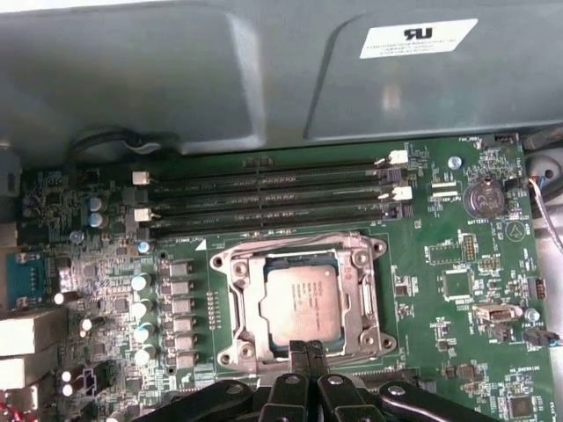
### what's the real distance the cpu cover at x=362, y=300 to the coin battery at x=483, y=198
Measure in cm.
9.3

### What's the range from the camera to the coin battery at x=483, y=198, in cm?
20.3

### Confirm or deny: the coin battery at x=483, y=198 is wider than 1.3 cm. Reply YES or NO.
YES

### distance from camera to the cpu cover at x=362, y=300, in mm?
198

